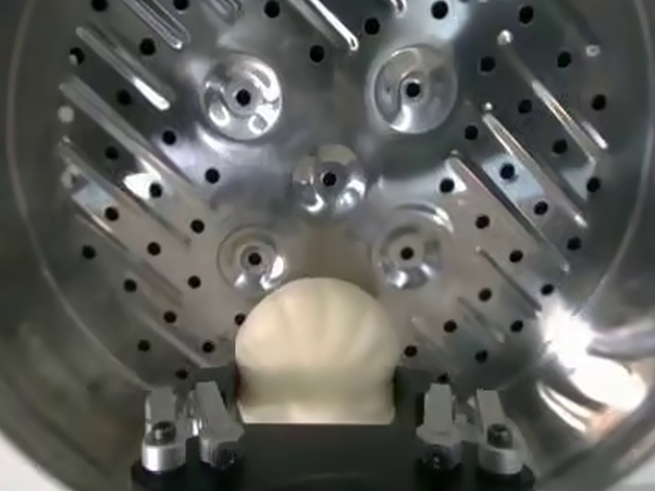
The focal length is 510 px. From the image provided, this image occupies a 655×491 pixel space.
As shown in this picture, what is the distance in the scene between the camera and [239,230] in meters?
0.233

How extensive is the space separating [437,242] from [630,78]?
0.333 feet

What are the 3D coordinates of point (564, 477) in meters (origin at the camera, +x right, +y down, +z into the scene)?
(0.106, 0.105, 0.233)

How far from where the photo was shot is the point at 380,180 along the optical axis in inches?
9.01

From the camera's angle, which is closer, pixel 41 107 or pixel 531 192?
pixel 41 107

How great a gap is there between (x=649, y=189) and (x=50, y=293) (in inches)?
10.37

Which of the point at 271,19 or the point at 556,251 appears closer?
the point at 271,19

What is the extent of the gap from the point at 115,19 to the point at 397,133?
126 millimetres

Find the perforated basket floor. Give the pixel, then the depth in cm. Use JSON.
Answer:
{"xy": [332, 171], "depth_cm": 22.7}

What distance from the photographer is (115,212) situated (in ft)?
0.750

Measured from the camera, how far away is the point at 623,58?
0.215 metres

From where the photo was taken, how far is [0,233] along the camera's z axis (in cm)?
19.8

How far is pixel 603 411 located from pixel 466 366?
69 millimetres

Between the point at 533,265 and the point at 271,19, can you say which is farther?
the point at 533,265

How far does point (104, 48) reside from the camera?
206 millimetres

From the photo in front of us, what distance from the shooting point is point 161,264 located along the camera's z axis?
236mm

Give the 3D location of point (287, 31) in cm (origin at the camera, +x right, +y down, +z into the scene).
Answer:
(-1.7, -8.7, 20.8)

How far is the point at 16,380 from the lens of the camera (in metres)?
0.183
